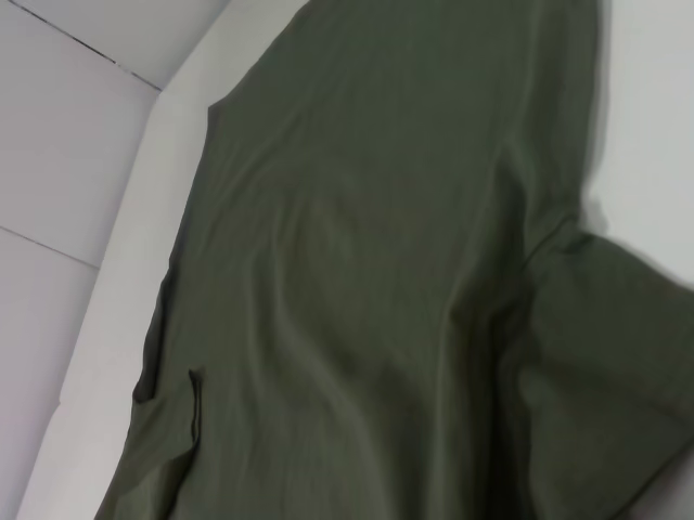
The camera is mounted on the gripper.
Estimate the distance that separates the point at column 192, row 472 and the point at column 313, row 225. Use inches. Round it. -> ~8 inches
depth of the point at column 91, row 75 relative to the point at column 317, row 139, how much more
Use inches. Round it. -> ~22 inches
Give the depth of the point at column 53, row 220 relative to the camera. Use inches. Round it. -> ~39 inches
Measure the point at column 317, row 139 to the point at column 201, row 274, straight line. Use inches. Round it. -> ~7 inches
what's the real distance the point at column 91, row 75 to the point at column 53, row 220
Use inches. Round it. -> ~11 inches
depth of the point at column 192, row 472
Use inches. Round it. -> ~18 inches
